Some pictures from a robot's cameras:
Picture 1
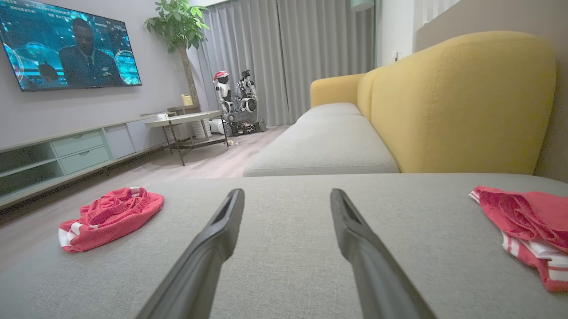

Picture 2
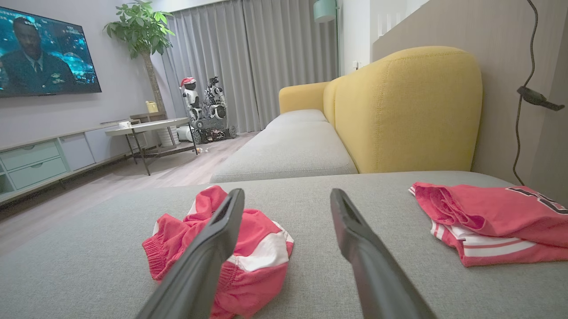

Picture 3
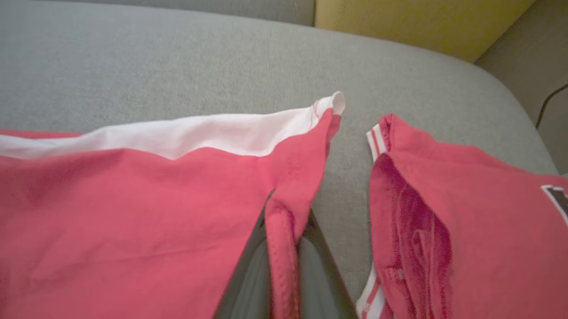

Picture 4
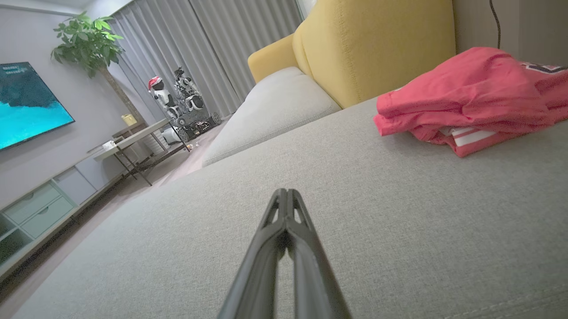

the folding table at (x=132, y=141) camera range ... 2.03m.
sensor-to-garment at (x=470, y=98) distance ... 0.22m.
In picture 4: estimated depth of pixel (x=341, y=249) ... 0.22m.
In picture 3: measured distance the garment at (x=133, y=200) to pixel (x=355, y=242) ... 0.16m.
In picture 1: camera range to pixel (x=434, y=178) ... 0.47m.
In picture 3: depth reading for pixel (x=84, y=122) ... 0.16m.
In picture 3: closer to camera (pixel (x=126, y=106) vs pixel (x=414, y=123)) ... Pixel (x=126, y=106).
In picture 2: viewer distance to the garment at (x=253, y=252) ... 0.25m.
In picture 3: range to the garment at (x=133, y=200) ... 0.15m.
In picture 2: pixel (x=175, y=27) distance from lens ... 3.55m.
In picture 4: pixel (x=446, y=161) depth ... 0.24m.
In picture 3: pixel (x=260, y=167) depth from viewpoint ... 0.16m.
